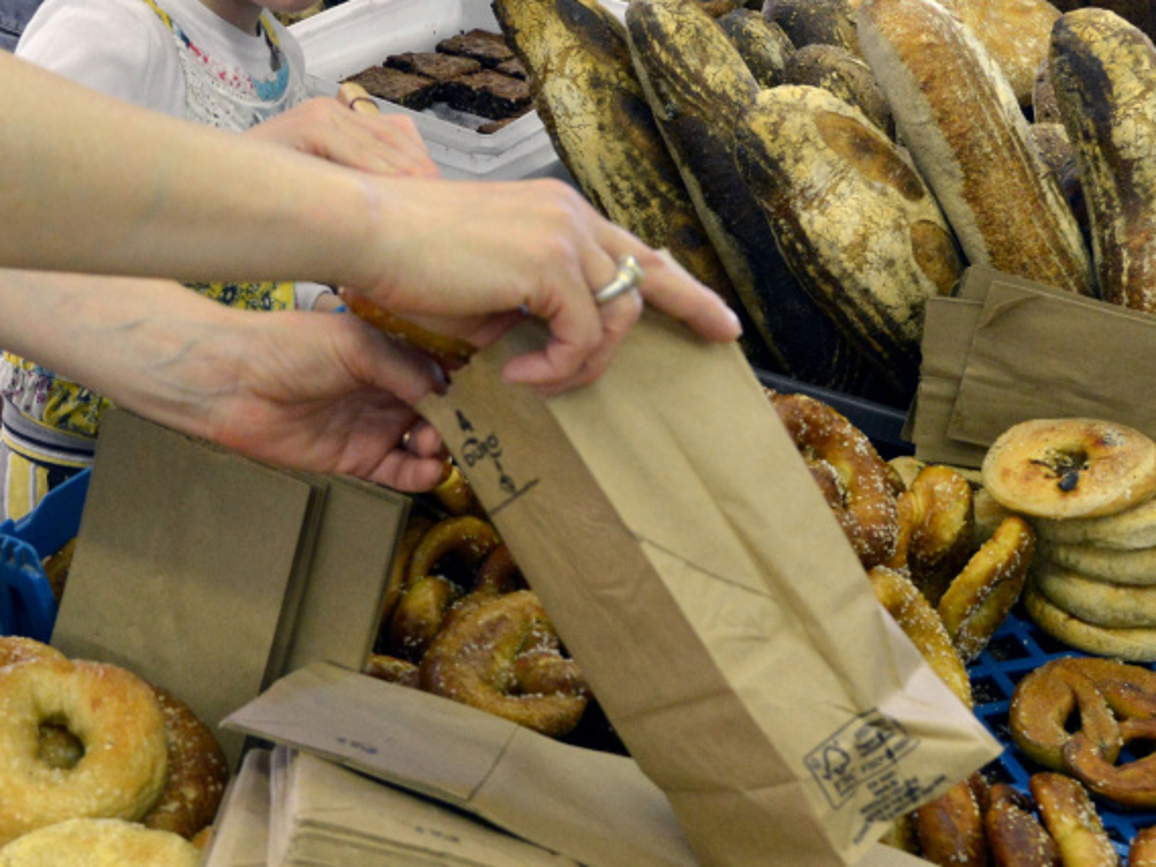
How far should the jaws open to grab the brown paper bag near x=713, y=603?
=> 11.2 centimetres
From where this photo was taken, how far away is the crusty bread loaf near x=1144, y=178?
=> 112.7 centimetres
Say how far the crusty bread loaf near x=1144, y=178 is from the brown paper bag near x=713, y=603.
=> 61.5 centimetres
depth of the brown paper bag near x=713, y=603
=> 66.8 centimetres
